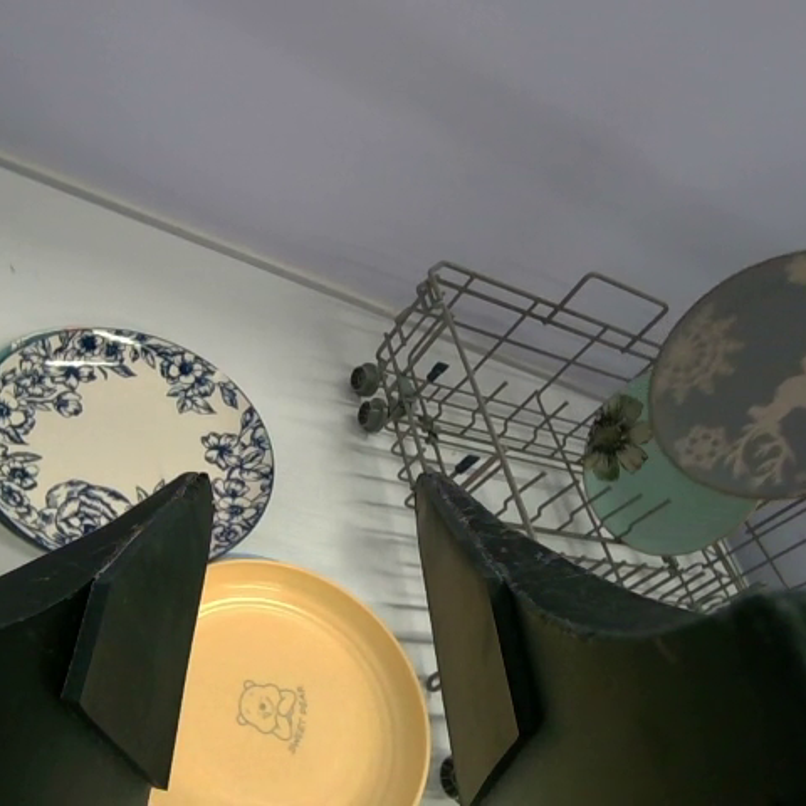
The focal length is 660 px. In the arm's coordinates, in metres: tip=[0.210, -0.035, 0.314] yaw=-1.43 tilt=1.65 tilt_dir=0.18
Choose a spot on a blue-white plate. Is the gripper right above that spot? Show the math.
Blue-white plate: pixel (115, 429)
Where the gripper would land: (58, 794)
Error right in the picture ≈ -0.028 m (as if seen from straight overhead; perspective puts the point's pixel right of the landing spot)
Error up in the picture ≈ 0.229 m
Picture right, in the arm's axes = (cos(yaw), sin(yaw)) = (cos(-1.43), sin(-1.43)) = (0.140, -0.990)
Picture up, in the arm's axes = (-sin(yaw), cos(yaw)) = (0.990, 0.140)
Move = error right × picture right + error up × picture up = -0.028 × (0.140, -0.990) + 0.229 × (0.990, 0.140) = (0.223, 0.060) m
Target = tip + move = (0.210, -0.035) + (0.223, 0.060) = (0.433, 0.025) m
Distance to move = √(0.223² + 0.060²) = 0.231 m
Lined up (within 0.02 m)? 0.231 ≥ 0.02, so no
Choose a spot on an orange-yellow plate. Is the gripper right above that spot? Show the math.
Orange-yellow plate: pixel (299, 690)
Where the gripper would land: (58, 794)
Error right in the picture ≈ 0.125 m
Error up in the picture ≈ 0.068 m
Picture right, in the arm's axes = (cos(yaw), sin(yaw)) = (cos(-1.43), sin(-1.43)) = (0.140, -0.990)
Picture up, in the arm's axes = (-sin(yaw), cos(yaw)) = (0.990, 0.140)
Move = error right × picture right + error up × picture up = 0.125 × (0.140, -0.990) + 0.068 × (0.990, 0.140) = (0.085, -0.114) m
Target = tip + move = (0.210, -0.035) + (0.085, -0.114) = (0.295, -0.149) m
Distance to move = √(0.085² + (-0.114)²) = 0.142 m
Lined up (within 0.02 m)? 0.142 ≥ 0.02, so no
